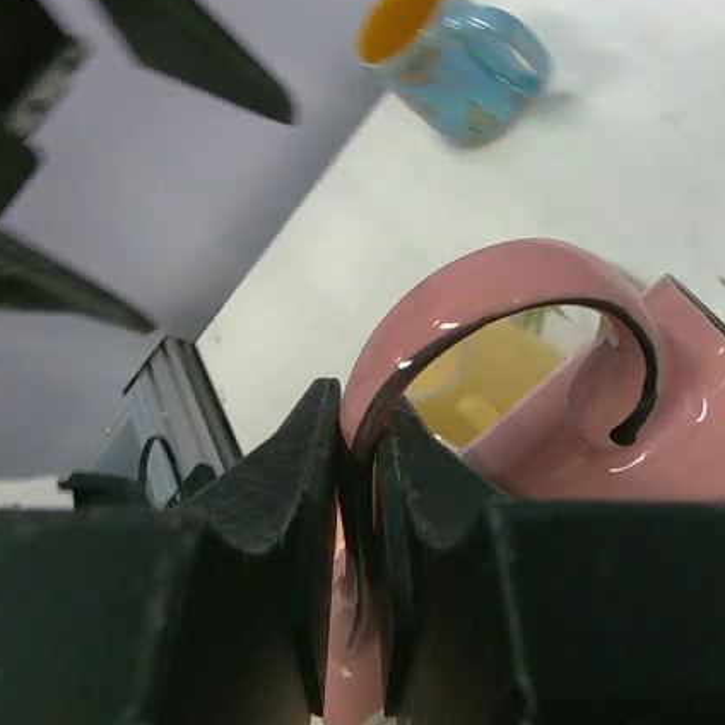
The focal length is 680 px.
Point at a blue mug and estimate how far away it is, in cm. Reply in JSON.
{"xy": [462, 60], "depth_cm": 46.9}
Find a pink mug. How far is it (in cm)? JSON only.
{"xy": [664, 409], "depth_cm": 14.6}
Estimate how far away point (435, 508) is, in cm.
8.0
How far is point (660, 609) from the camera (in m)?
0.031
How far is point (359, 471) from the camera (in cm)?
11.3
